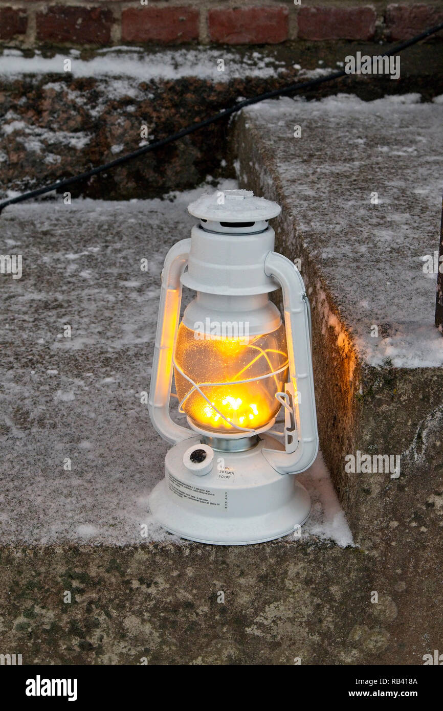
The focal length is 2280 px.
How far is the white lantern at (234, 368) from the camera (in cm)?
163.5
